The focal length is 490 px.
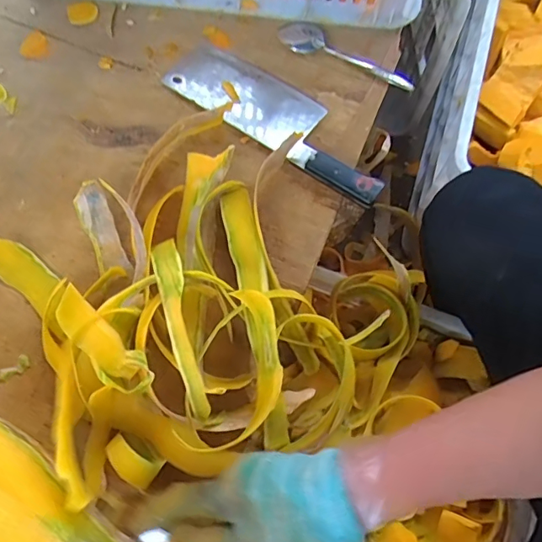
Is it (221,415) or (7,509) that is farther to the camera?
(221,415)

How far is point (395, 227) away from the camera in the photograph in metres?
0.831

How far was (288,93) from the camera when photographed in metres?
0.534

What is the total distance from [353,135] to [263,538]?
0.388 metres

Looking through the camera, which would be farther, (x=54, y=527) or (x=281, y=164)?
(x=281, y=164)

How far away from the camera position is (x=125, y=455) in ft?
1.281

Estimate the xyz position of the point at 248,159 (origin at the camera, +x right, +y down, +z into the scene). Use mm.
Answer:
(-24, -116, 512)

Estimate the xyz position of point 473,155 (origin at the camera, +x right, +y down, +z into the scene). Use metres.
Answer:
(0.277, -0.159, 0.690)

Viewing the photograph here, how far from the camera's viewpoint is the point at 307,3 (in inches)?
20.88

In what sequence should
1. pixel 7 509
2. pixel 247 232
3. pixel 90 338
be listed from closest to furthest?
pixel 7 509
pixel 90 338
pixel 247 232

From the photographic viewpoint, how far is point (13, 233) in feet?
1.613

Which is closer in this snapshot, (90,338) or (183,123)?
(90,338)

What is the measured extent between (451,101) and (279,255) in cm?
42.9

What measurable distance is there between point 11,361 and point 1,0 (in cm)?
41.1

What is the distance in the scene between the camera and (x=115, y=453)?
395 mm

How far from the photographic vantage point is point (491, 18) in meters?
0.607

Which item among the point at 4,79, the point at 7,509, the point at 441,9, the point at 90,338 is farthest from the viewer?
the point at 441,9

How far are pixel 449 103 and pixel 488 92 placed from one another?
0.088 meters

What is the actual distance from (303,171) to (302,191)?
0.020m

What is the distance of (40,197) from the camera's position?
50.0 centimetres

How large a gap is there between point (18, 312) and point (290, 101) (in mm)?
353

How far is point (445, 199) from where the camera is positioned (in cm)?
46.9

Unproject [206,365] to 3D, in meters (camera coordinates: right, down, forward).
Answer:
(-0.059, 0.087, 0.453)
